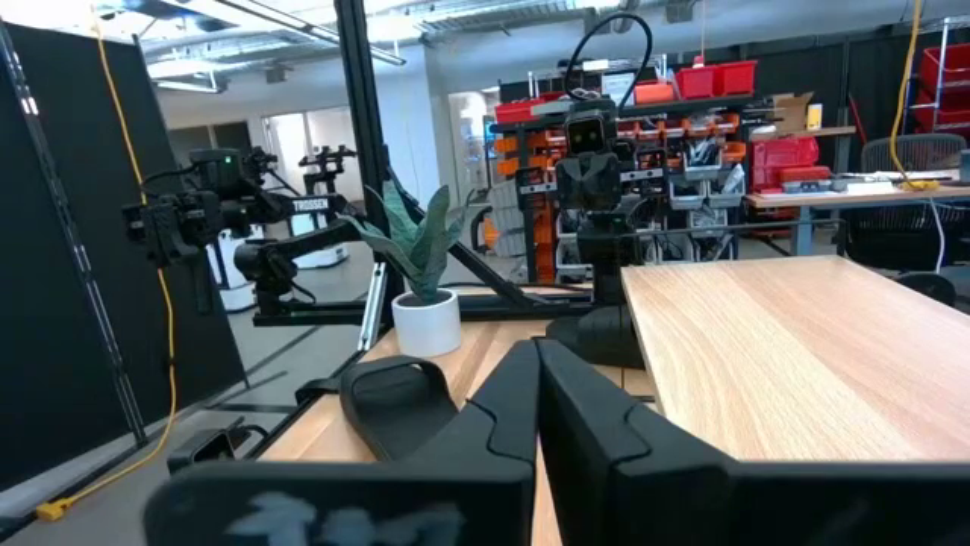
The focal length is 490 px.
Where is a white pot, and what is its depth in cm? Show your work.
Location: (426, 325)
Opposite edges: (394, 326), (459, 319)
Span in pixels = √((459 − 394)² + (326 − 319)²) = 65 px
Real span ≈ 9.1 cm
Distance from the camera = focal length × real span / span in pixels = 490 × 9.1 / 65 = 68.6 cm
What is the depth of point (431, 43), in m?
4.358
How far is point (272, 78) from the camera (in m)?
4.339
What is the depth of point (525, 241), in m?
2.549
